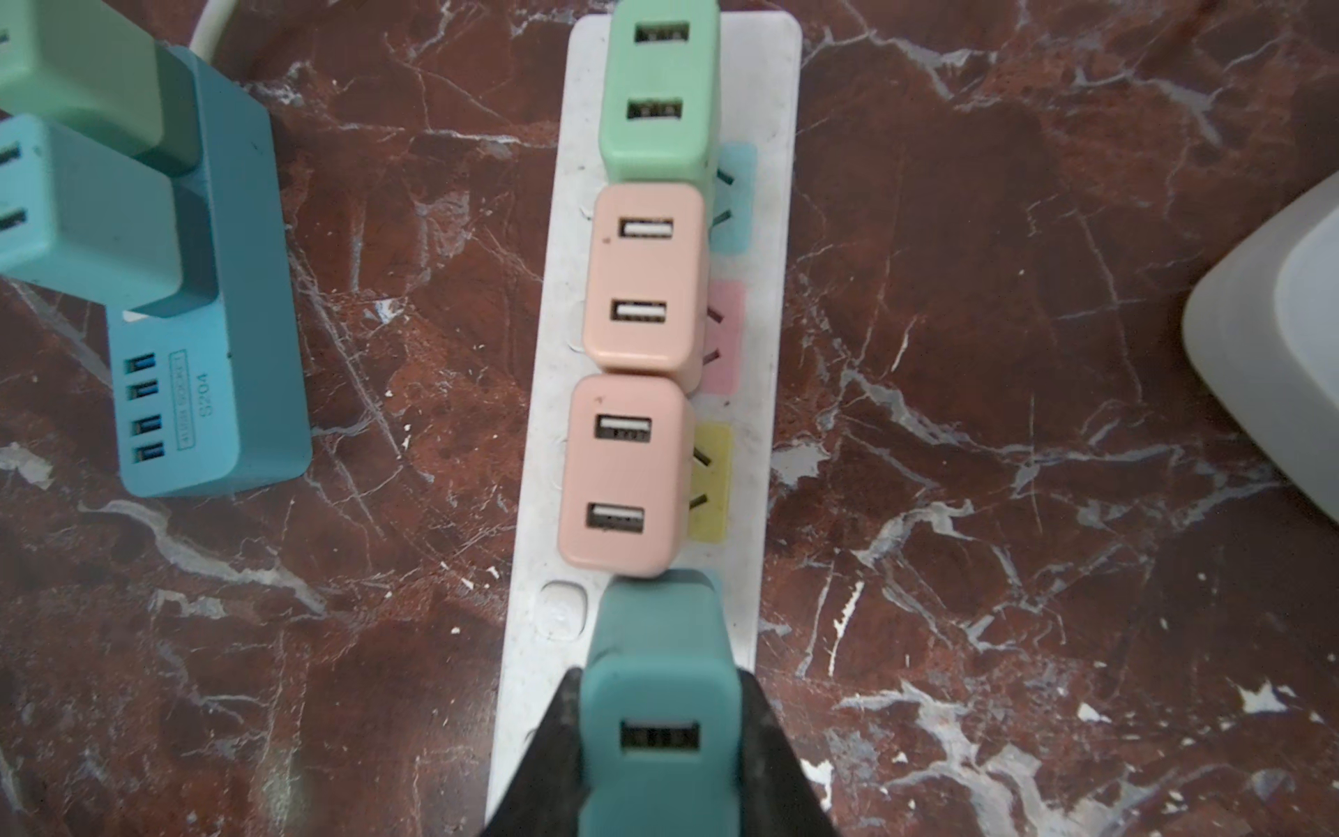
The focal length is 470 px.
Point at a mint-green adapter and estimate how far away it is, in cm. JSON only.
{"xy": [660, 95], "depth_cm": 10.7}
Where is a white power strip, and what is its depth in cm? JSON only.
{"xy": [771, 304], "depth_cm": 14.7}
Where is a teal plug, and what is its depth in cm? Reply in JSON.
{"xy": [660, 724], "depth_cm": 7.3}
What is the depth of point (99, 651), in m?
0.202
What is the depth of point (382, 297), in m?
0.197
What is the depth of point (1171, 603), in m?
0.154
